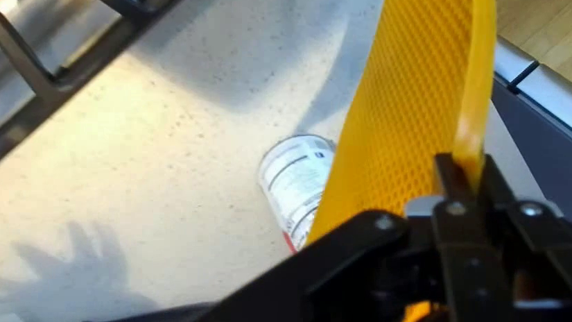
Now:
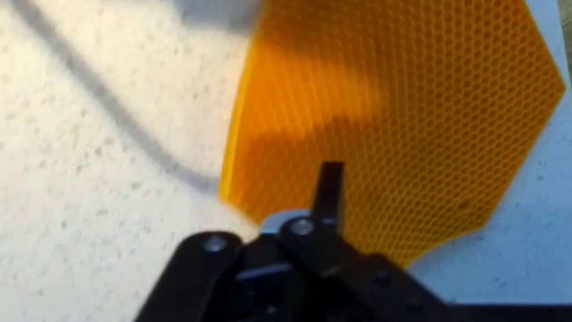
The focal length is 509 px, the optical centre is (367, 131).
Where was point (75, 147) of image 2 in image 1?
[162, 126]
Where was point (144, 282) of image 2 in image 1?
[217, 186]
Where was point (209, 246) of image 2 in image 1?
on the gripper
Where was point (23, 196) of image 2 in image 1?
[143, 158]
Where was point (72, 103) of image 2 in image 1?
[155, 104]
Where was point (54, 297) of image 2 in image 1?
[172, 206]
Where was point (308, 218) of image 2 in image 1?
on the gripper
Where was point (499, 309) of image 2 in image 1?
on the gripper
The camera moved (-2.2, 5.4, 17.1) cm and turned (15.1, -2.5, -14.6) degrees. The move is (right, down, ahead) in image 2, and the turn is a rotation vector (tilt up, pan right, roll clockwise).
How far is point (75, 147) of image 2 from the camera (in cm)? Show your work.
Match in image 1: (162, 126)
Lens distortion: small
With the camera's turn undone = (162, 126) rotated by (-15.1, 2.5, 14.6) degrees = (174, 211)
Shift in x = 174 - 75 = 99 px
Pixels from centre = 174 - 367 = -193 px
Depth = (focal length * move right - pixels from centre * move ahead) / shift = (509 * (-2.2) - (-193) * 17.1) / 99 = (-1119.8 - (-3300.3)) / 99 = 2180.5 / 99 = 22.0 cm
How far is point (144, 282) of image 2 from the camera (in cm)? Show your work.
Match in image 1: (217, 186)
Lens distortion: small
With the camera's turn undone = (217, 186) rotated by (-15.1, 2.5, 14.6) degrees = (206, 286)
Shift in x = 206 - 144 = 62 px
Pixels from centre = 206 - 367 = -161 px
Depth = (focal length * move right - pixels from centre * move ahead) / shift = (509 * (-2.2) - (-161) * 17.1) / 62 = (-1119.8 - (-2753.1)) / 62 = 1633.3 / 62 = 26.3 cm
